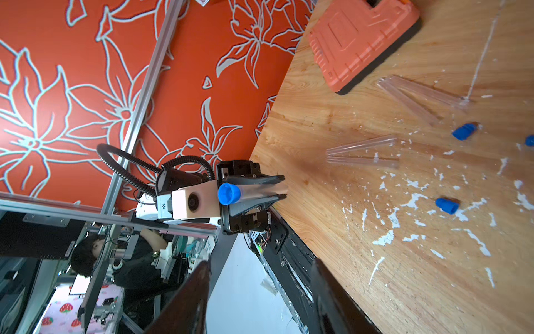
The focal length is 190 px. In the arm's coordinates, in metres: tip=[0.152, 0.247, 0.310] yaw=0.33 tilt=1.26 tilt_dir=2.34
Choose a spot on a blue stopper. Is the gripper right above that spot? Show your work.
Blue stopper: at (445, 204)
Going straight down, the gripper lands at: (445, 286)
Error right in the picture ≈ 0.042 m
Error up in the picture ≈ 0.087 m
Picture right, in the arm's axes = (cos(yaw), sin(yaw)) = (cos(0.33), sin(0.33)) = (0.946, 0.324)
Picture up, in the arm's axes = (-sin(yaw), cos(yaw)) = (-0.324, 0.946)
Move = error right * picture right + error up * picture up = 0.042 * (0.946, 0.324) + 0.087 * (-0.324, 0.946) = (0.012, 0.096) m
New position = tip + move = (0.152, 0.247) + (0.012, 0.096) = (0.164, 0.343) m
Length of the move = sqrt(0.012^2 + 0.096^2) = 0.097 m
Lined up (within 0.02 m)? 0.097 >= 0.02, so no
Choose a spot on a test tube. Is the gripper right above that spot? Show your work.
Test tube: at (388, 139)
Going straight down, the gripper lands at: (445, 286)
Error right in the picture ≈ 0.010 m (measured in the arm's xy plane; from this camera angle, the point appears left of the landing spot)
Error up in the picture ≈ 0.215 m
Picture right, in the arm's axes = (cos(yaw), sin(yaw)) = (cos(0.33), sin(0.33)) = (0.946, 0.324)
Picture up, in the arm's axes = (-sin(yaw), cos(yaw)) = (-0.324, 0.946)
Move = error right * picture right + error up * picture up = 0.010 * (0.946, 0.324) + 0.215 * (-0.324, 0.946) = (-0.060, 0.207) m
New position = tip + move = (0.152, 0.247) + (-0.060, 0.207) = (0.092, 0.454) m
Length of the move = sqrt((-0.060)^2 + 0.207^2) = 0.216 m
Lined up (within 0.02 m)? 0.216 >= 0.02, so no
